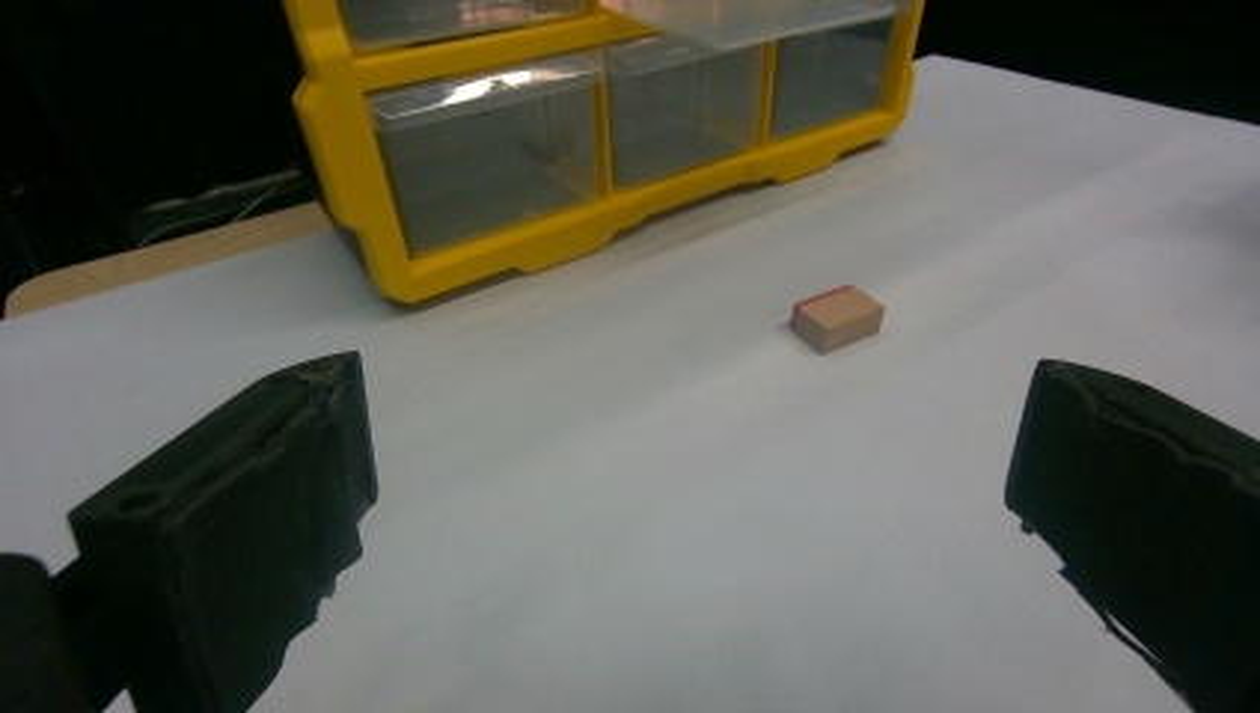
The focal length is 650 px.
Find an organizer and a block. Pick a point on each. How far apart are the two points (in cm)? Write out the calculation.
Organizer: at (595, 147), depth: about 35.1 cm
Block: at (839, 319), depth: about 29.3 cm
Difference across the image: about 15.0 cm
Depth difference = 35.1 - 29.3 = 5.8 cm
Total distance = sqrt(difference across the image^2 + depth difference^2) = sqrt(15.0^2 + 5.8^2) = 16.1 cm
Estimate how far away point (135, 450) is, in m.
0.265
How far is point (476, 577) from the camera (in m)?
0.216
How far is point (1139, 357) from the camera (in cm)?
28.8
